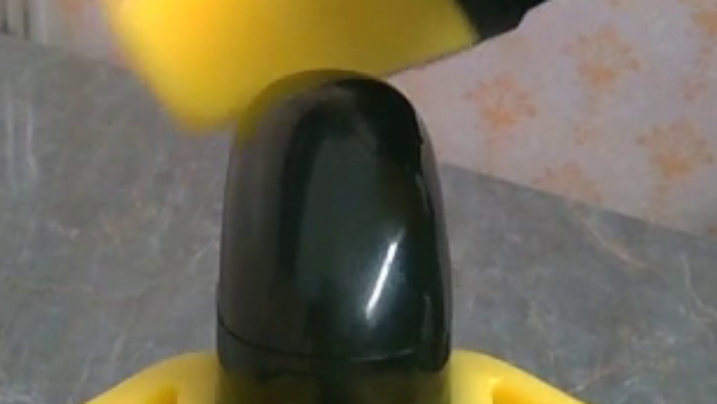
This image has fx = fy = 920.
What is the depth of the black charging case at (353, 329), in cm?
7.6
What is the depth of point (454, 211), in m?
0.676
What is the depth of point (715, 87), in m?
0.686
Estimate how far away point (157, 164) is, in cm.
69.3
